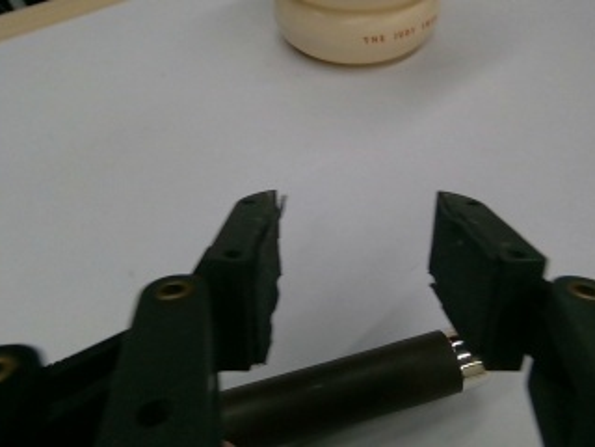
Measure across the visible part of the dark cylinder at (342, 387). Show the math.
True size ≈ 1.7 cm
Edge pixels: (335, 360), (353, 423)
Size in pixels = √((353 − 335)² + (423 − 360)²) = 66 px
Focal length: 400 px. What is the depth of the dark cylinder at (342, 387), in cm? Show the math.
Depth = focal length × true size ÷ size in pixels = 400 × 1.7 ÷ 66 = 10.3 cm
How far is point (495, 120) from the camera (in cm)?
20.7
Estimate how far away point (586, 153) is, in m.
0.19
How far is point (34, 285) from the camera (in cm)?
14.8
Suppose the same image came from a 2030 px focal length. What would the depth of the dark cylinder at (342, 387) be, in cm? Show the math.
Depth = focal length × true size ÷ size in pixels = 2030 × 1.7 ÷ 66 = 52.3 cm
